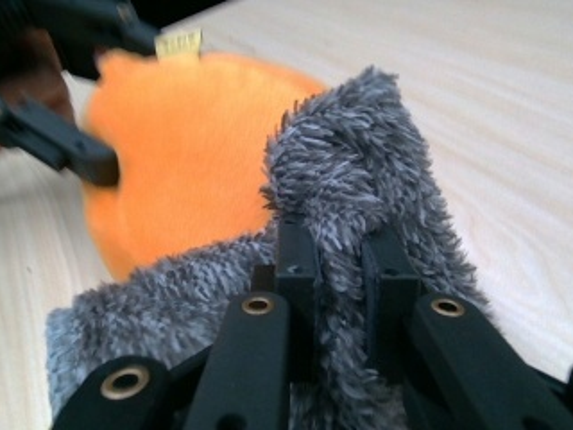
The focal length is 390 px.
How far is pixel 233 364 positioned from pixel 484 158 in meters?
0.228

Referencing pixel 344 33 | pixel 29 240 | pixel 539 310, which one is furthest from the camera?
pixel 344 33

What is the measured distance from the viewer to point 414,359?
2.70 inches

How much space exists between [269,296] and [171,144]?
0.297 feet

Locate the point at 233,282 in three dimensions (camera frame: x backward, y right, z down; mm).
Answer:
(-96, -13, 16)

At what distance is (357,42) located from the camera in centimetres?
37.9

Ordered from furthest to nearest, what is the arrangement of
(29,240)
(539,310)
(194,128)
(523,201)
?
1. (29,240)
2. (523,201)
3. (539,310)
4. (194,128)

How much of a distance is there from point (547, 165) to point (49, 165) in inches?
9.85

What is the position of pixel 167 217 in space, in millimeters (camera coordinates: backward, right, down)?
(-132, -40, 1)

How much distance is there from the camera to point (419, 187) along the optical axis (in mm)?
90

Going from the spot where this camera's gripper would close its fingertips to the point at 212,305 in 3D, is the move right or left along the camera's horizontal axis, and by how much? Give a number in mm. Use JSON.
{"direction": "left", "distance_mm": 28}

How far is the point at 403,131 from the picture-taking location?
0.089 metres

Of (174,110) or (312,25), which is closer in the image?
(174,110)

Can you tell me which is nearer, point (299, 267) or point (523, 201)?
point (299, 267)

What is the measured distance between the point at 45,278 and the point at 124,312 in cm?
18.0

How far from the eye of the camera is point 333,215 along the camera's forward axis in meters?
0.087

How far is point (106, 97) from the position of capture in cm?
15.2

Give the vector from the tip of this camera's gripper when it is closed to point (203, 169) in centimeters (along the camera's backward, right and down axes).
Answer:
(-2.1, -3.9, -2.2)

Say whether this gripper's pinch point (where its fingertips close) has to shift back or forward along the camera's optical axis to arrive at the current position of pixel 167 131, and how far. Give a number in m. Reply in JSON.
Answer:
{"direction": "forward", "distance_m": 0.033}

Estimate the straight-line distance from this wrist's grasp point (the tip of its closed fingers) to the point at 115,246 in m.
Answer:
0.076

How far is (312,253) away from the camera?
8.0 cm

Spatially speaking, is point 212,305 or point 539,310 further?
point 539,310

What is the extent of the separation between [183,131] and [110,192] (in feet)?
0.120

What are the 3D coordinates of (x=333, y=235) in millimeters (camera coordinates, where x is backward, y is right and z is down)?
(-85, 10, 4)

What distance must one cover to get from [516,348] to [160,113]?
0.556ft

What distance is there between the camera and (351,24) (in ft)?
1.347

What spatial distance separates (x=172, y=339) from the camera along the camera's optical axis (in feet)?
0.289
